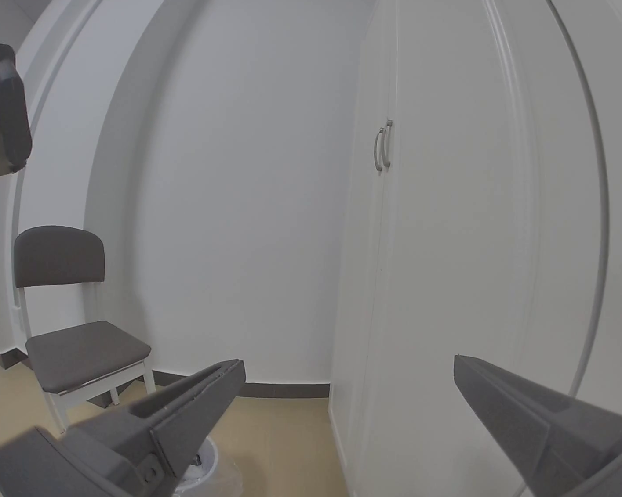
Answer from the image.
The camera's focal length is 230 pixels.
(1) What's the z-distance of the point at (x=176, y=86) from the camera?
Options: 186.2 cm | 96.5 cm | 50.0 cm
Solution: 96.5 cm
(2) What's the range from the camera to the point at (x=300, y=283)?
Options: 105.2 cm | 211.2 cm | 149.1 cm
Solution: 105.2 cm
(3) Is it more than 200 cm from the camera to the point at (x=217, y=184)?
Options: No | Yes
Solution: No
